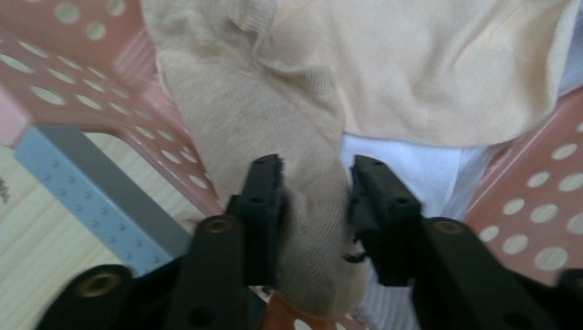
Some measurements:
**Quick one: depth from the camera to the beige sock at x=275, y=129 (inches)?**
4.4 inches

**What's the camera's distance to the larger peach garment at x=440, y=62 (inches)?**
4.8 inches

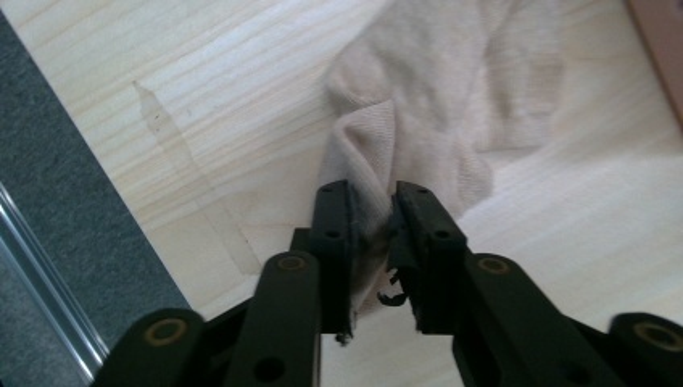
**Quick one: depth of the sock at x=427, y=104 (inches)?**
4.6 inches

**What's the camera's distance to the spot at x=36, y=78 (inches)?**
28.5 inches

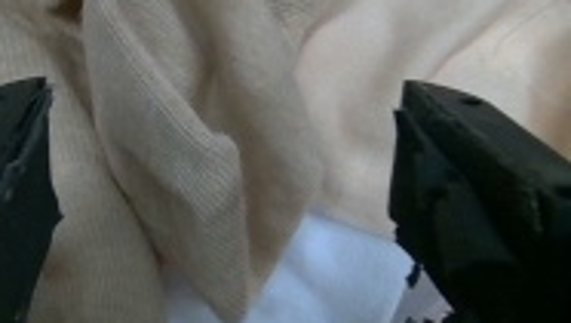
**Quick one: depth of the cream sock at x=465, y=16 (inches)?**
5.9 inches

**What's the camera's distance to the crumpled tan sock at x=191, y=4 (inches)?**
5.1 inches

